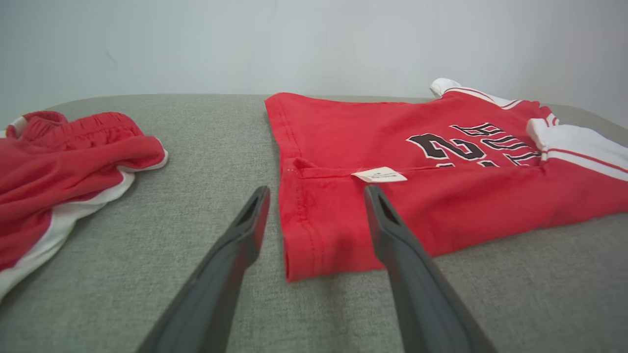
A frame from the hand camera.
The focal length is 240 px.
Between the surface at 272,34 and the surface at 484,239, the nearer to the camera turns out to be the surface at 484,239.
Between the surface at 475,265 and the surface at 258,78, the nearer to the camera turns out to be the surface at 475,265.
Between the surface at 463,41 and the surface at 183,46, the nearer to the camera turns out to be the surface at 183,46.
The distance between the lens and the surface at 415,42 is 48.9 cm.
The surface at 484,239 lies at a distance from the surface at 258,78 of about 47.3 cm.
